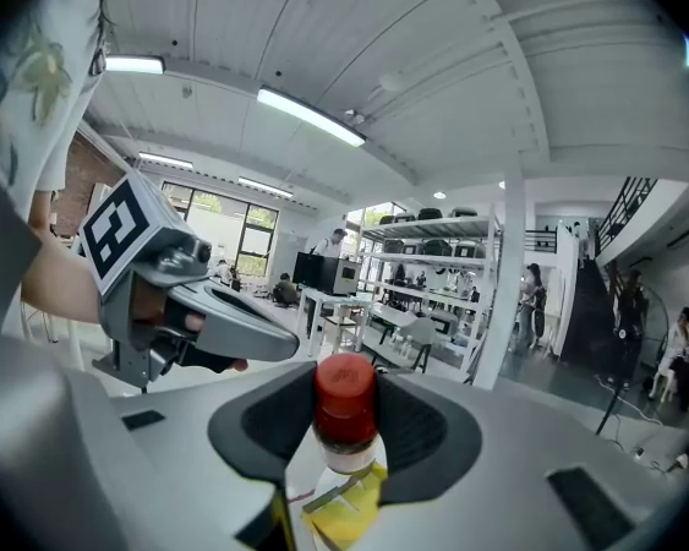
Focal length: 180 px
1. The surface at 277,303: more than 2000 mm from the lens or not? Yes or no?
Yes
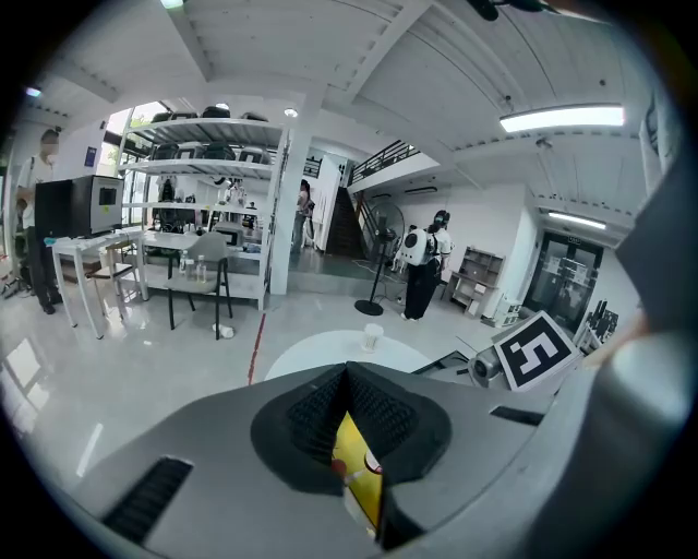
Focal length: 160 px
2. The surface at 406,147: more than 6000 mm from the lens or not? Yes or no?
No
